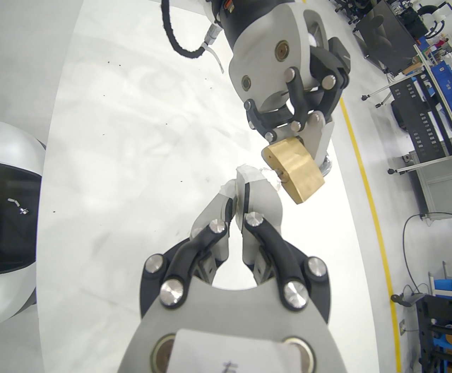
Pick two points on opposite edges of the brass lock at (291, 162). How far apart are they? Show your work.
Real size ≈ 4.9 cm
Endpoints: (276, 142), (313, 193)
Size in the image = √((313 - 276)² + (193 - 142)²) = 63 px
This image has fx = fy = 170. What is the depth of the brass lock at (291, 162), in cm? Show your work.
Depth = focal length × real size / size in the image = 170 × 4.9 / 63 = 13.2 cm
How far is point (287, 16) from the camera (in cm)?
9.8
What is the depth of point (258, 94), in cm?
14.0
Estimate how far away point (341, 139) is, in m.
1.792
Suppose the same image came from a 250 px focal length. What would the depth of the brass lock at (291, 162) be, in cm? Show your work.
Depth = focal length × real size / size in the image = 250 × 4.9 / 63 = 19.4 cm
